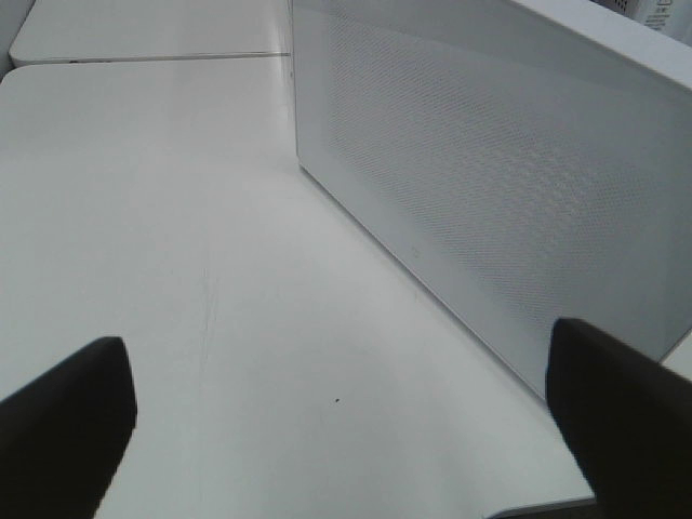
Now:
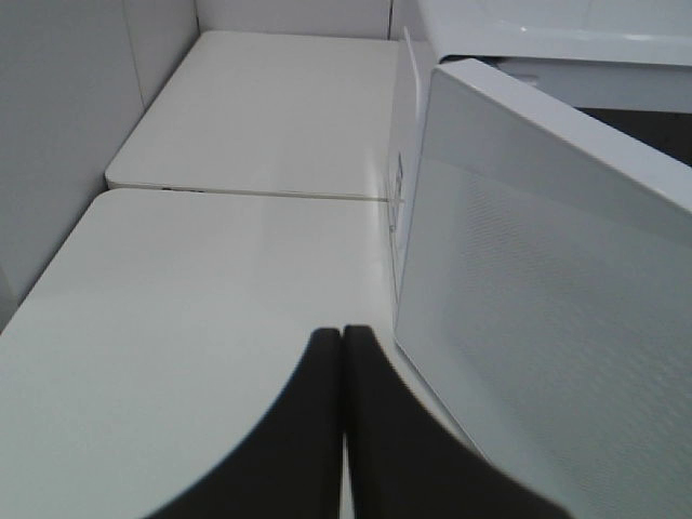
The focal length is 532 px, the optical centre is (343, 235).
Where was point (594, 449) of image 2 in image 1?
[433, 193]
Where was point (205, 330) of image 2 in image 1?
[133, 175]
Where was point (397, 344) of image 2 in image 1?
[303, 168]
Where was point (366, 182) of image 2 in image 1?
[268, 40]
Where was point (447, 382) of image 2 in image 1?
[340, 185]
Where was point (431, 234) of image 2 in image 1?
[310, 54]
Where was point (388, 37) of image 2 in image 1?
out of view
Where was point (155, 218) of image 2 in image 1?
[67, 89]
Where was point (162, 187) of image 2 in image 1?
[69, 60]
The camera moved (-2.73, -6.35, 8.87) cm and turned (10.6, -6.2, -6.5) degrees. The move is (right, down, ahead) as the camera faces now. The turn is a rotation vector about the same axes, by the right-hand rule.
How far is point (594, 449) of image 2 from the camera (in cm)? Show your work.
Match in image 1: (433, 193)
Lens distortion: small
Corrected for the turn = (433, 193) rotated by (-10.6, 6.2, 6.5) degrees = (493, 306)
Disparity in y = 306 - 449 = -143 px
Pixels from centre = 306 - 235 = 71 px
Depth = (focal length * move down - pixels from centre * move ahead) / disparity = (532 * (-6.35) - 71 * 8.87) / (-143) = (-3378.2 - 629.77) / (-143) = -4007.97 / (-143) = 28.0 cm
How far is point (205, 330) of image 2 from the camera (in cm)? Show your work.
Match in image 1: (133, 175)
Lens distortion: small
Corrected for the turn = (133, 175) rotated by (-10.6, 6.2, 6.5) degrees = (201, 255)
Disparity in y = 255 - 330 = -75 px
Pixels from centre = 255 - 235 = 20 px
Depth = (focal length * move down - pixels from centre * move ahead) / disparity = (532 * (-6.35) - 20 * 8.87) / (-75) = (-3378.2 - 177.4) / (-75) = -3555.6 / (-75) = 47.4 cm
